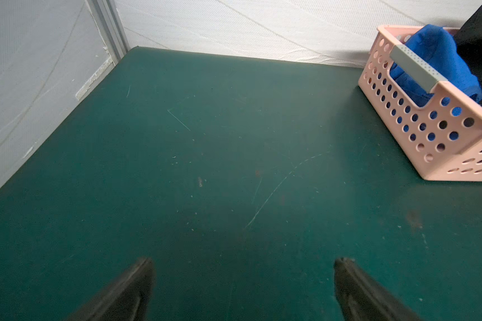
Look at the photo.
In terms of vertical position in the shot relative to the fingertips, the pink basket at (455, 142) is further up.
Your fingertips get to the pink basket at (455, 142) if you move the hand 7.6 inches to the right, 1.0 inches up and 3.8 inches forward.
